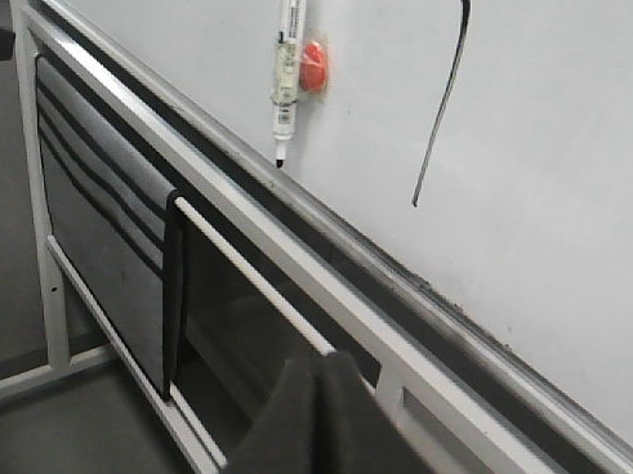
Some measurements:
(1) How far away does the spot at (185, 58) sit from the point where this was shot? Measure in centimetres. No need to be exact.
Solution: 52 cm.
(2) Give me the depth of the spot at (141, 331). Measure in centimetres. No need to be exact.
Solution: 78 cm.
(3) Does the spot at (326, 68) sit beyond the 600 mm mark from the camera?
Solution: Nope.
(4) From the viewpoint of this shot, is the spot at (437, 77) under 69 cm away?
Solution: Yep.
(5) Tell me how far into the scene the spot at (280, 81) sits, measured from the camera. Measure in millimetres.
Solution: 384 mm.
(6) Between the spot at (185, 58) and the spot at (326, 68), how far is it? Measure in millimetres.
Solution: 192 mm.
